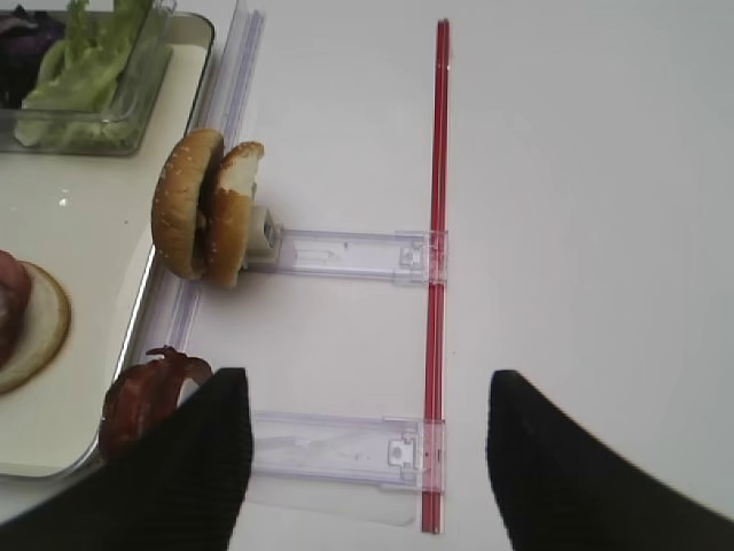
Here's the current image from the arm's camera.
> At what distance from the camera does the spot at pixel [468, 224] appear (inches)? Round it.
15 in
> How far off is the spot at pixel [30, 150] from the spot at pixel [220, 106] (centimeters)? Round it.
14 cm
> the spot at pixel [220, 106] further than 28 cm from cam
yes
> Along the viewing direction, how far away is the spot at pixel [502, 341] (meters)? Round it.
0.35 m
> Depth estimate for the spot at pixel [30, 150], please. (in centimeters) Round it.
42 cm
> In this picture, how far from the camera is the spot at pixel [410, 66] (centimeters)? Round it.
46 cm
